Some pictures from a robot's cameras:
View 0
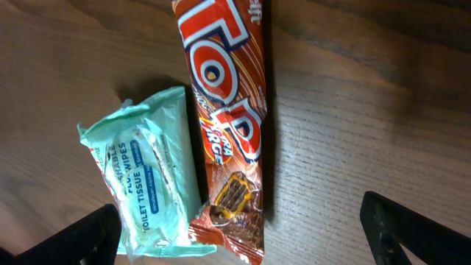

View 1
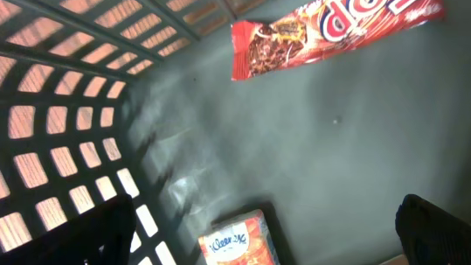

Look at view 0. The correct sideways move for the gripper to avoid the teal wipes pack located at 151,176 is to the right.
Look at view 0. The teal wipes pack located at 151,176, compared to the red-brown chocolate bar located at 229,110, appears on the left side in the image.
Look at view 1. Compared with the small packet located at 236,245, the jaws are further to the right in the image.
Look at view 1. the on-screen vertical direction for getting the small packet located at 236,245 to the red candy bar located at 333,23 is up
